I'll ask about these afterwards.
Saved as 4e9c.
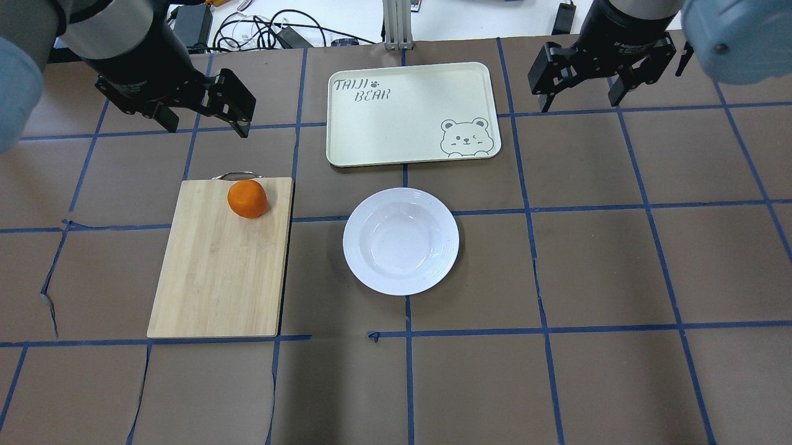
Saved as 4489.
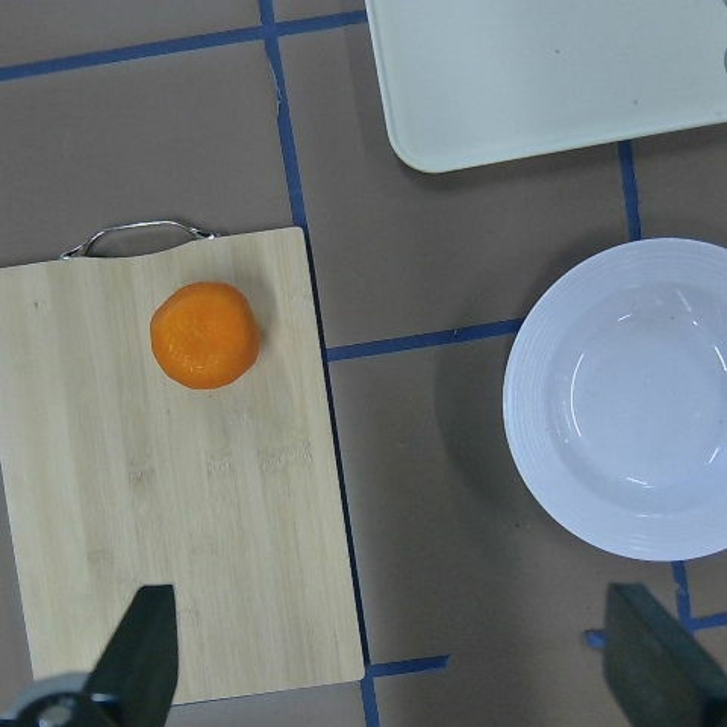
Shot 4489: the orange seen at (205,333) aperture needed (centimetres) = 7.0
